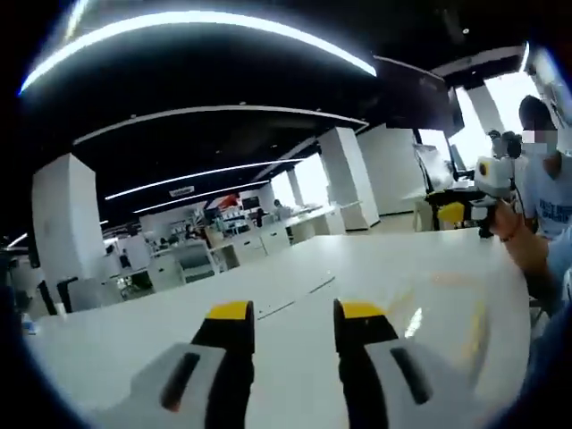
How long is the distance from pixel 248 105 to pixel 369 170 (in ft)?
11.902

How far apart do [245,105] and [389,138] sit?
356.3 cm

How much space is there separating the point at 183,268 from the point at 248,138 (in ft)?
9.820

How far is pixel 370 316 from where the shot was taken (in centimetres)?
7.5

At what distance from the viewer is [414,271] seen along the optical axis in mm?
423

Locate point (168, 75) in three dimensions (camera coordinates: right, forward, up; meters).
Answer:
(-1.445, 1.417, 1.630)

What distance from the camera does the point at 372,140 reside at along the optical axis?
14.588 feet

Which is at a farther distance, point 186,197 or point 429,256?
point 186,197

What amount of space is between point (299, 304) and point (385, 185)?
4.777 metres

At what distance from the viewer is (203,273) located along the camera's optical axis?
6.112 ft

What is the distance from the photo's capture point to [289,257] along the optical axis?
961 millimetres

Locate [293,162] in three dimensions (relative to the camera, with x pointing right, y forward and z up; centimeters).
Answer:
(8.9, 556.3, 154.2)

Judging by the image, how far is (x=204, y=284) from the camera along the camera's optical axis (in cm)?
80.9

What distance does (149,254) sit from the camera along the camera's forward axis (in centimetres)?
183.2

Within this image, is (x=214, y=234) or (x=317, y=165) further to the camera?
(x=317, y=165)

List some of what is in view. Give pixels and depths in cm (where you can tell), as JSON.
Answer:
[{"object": "white tabletop", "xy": [268, 344], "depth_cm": 31.7}, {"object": "storage box", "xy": [447, 307]}]

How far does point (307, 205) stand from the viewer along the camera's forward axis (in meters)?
5.530

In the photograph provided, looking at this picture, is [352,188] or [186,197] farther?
[186,197]
